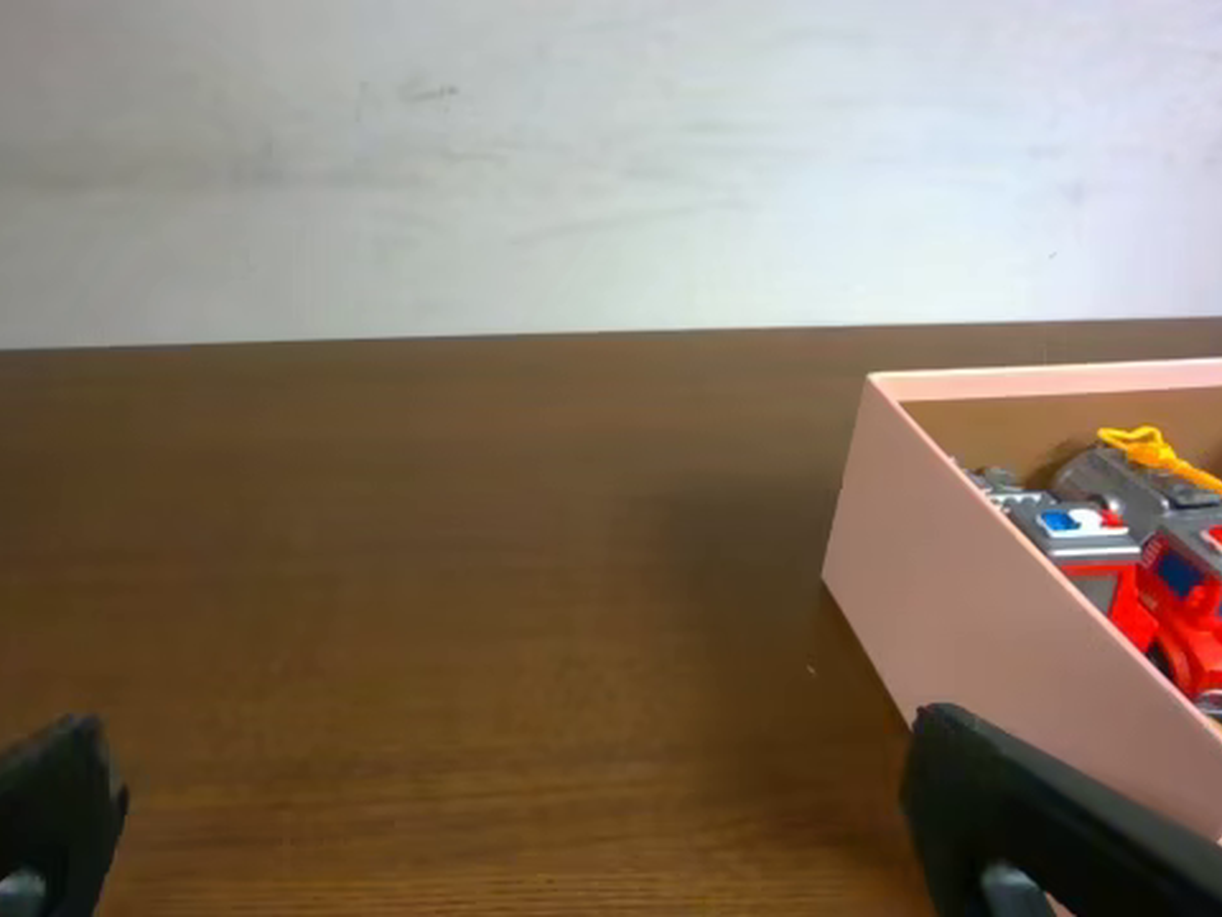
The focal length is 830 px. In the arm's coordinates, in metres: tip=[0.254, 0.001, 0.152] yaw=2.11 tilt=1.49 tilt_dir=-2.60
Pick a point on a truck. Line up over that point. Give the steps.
Truck: pixel (1197, 574)
Going straight down, the gripper lands: below the image
Gap right in the image ≈ 0.228 m
Gap up in the image ≈ 0.153 m
Image right, in the arm's axes = (cos(yaw), sin(yaw)) = (cos(2.11), sin(2.11)) = (-0.513, 0.858)
Image up, in the arm's axes = (-sin(yaw), cos(yaw)) = (-0.858, -0.513)
Move = gap right × image right + gap up × image up = 0.228 × (-0.513, 0.858) + 0.153 × (-0.858, -0.513) = (-0.248, 0.117) m
Goal = tip + move = (0.254, 0.001) + (-0.248, 0.117) = (0.006, 0.118) m
Distance to move = √((-0.248)² + 0.117²) = 0.274 m
Lined up before moving (within 0.02 m)? 0.274 ≥ 0.02, so no
